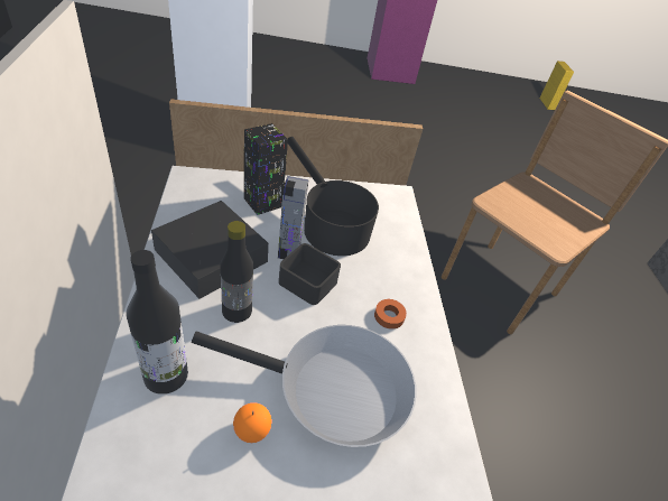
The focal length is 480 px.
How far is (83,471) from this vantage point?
729 mm

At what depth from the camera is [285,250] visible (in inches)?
42.46

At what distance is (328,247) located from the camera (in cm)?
111.5

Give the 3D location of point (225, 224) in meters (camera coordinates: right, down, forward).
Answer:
(-0.239, -0.057, 1.065)

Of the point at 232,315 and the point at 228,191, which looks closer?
the point at 232,315

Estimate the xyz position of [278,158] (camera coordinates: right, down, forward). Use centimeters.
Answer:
(-12.8, -21.1, 111.0)

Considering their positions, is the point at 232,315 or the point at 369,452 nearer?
the point at 369,452

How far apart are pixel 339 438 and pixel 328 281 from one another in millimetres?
320

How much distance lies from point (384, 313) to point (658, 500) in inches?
55.31

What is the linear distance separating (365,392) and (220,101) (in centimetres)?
196.7

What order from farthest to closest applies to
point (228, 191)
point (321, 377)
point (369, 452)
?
point (228, 191), point (321, 377), point (369, 452)

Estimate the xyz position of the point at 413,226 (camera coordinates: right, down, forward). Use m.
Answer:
(0.204, -0.061, 1.245)

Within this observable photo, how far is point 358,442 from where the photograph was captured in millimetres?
805

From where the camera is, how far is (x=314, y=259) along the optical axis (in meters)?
1.08

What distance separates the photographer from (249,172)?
1146 millimetres

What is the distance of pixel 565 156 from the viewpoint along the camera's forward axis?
78.80 inches

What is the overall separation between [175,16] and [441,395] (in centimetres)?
202.3

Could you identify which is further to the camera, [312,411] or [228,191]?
[228,191]

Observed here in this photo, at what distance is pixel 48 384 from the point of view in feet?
3.30

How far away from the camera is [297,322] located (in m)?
0.98

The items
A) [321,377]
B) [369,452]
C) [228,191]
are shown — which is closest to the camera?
[369,452]

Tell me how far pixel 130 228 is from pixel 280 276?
146.7 centimetres

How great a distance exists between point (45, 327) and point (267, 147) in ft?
1.93
